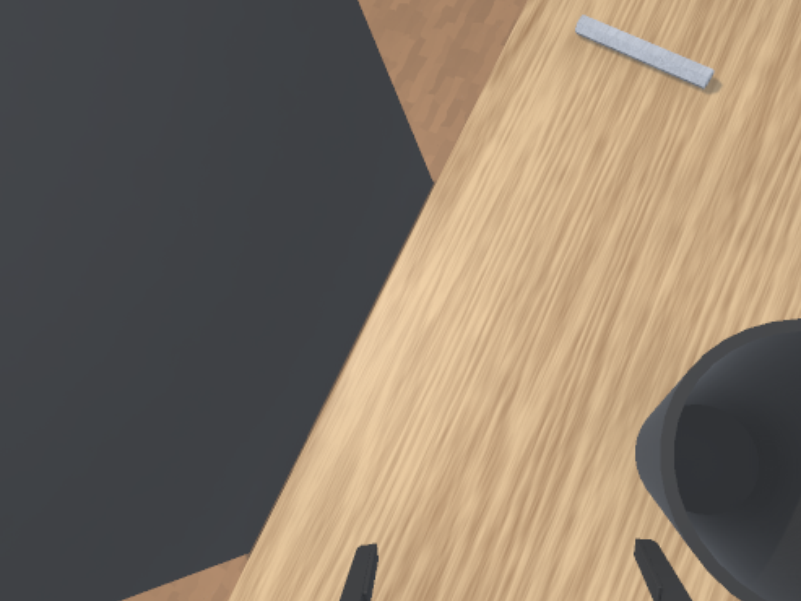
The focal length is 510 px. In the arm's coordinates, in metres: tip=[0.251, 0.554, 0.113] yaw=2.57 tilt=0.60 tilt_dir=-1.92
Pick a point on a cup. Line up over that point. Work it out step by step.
Cup: pixel (793, 475)
Where the gripper would land if lowered straight down: (520, 506)
Error right in the image ~ 0.092 m
Error up in the image ~ 0.013 m
Image right, in the arm's axes = (cos(yaw), sin(yaw)) = (cos(2.57), sin(2.57)) = (-0.841, 0.541)
Image up, in the arm's axes = (-sin(yaw), cos(yaw)) = (-0.541, -0.841)
Move = error right * image right + error up * image up = 0.092 * (-0.841, 0.541) + 0.013 * (-0.541, -0.841) = (-0.084, 0.039) m
New position = tip + move = (0.251, 0.554) + (-0.084, 0.039) = (0.167, 0.593) m
Distance to move = sqrt((-0.084)**2 + 0.039**2) = 0.093 m
Lined up before the move (within 0.02 m)? 0.093 >= 0.02, so no
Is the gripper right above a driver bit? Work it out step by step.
Driver bit: pixel (644, 51)
Where the gripper would land if lowered straight down: (520, 506)
Error right in the image ~ 0.067 m
Error up in the image ~ 0.199 m
Image right, in the arm's axes = (cos(yaw), sin(yaw)) = (cos(2.57), sin(2.57)) = (-0.841, 0.541)
Image up, in the arm's axes = (-sin(yaw), cos(yaw)) = (-0.541, -0.841)
Move = error right * image right + error up * image up = 0.067 * (-0.841, 0.541) + 0.199 * (-0.541, -0.841) = (-0.164, -0.131) m
New position = tip + move = (0.251, 0.554) + (-0.164, -0.131) = (0.087, 0.423) m
Distance to move = sqrt((-0.164)**2 + (-0.131)**2) = 0.210 m
Lined up (within 0.02 m)? 0.210 >= 0.02, so no
